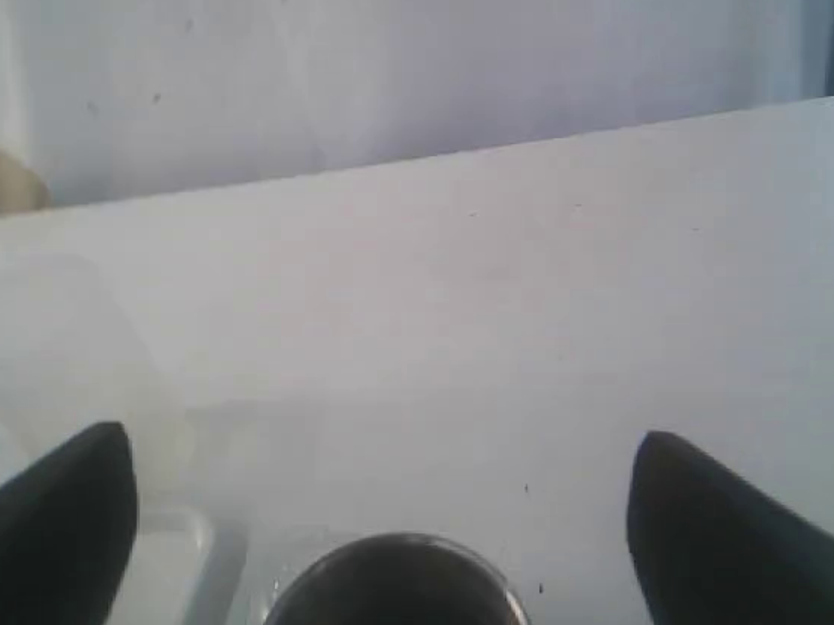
Relative to the gripper, how far over to the left or right is the tumbler (cm)?

Right by 0.6 centimetres.

Does the robot need to move its hand up or down, as its camera sees things, to point at the tumbler?

Down.

Does the TCP fall short of the tumbler after 20 centimetres along its heading?

No.

